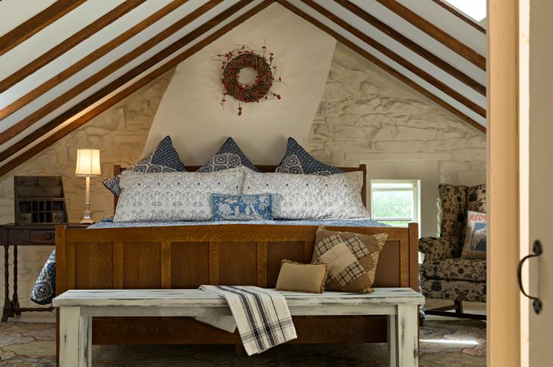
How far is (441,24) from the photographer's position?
13.2 feet

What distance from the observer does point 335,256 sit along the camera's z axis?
3.28 meters

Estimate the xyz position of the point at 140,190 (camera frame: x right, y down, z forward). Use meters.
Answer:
(-0.94, 0.05, 4.69)

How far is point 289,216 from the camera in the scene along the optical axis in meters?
4.77

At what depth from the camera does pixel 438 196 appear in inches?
231

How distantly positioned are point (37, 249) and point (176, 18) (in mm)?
2392

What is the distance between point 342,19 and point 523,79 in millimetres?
3715

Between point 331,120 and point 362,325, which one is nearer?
point 362,325

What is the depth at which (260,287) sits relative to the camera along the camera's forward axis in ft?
11.3

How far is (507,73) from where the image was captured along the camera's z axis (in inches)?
68.3

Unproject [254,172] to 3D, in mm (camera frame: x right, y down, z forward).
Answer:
(-169, -86, 5098)

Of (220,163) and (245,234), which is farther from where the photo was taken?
(220,163)

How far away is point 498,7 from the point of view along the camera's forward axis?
1.76 meters

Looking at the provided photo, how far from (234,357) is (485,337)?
1621mm

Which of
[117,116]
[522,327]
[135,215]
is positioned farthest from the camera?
[117,116]

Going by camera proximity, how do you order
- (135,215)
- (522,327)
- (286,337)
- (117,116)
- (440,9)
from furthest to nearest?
(117,116) → (135,215) → (440,9) → (286,337) → (522,327)

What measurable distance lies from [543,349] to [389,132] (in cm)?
461

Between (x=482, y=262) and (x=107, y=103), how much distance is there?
3.32 m

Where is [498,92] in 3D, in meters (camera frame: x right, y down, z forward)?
(0.57, -0.23, 1.74)

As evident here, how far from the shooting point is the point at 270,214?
4711 millimetres

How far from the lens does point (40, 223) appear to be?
17.0 feet

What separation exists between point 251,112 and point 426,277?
2033 millimetres
